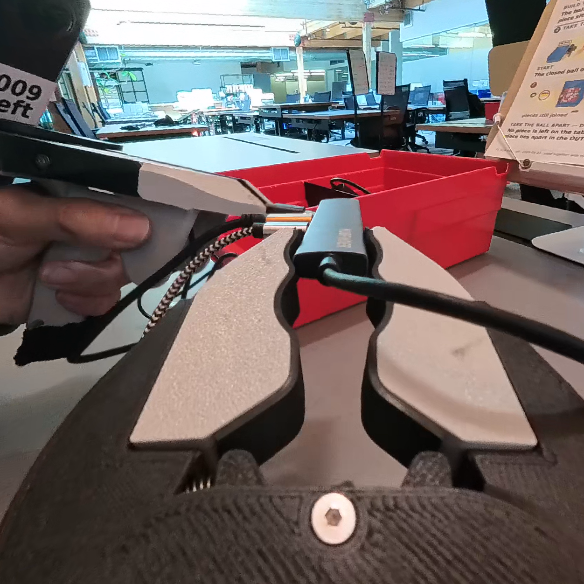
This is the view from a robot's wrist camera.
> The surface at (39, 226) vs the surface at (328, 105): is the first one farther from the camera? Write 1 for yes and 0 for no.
0
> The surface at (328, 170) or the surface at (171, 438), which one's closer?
The surface at (171, 438)
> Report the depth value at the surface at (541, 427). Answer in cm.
About 6.4 cm
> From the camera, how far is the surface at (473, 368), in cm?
About 7.4 cm
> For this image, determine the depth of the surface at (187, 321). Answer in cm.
About 9.2 cm
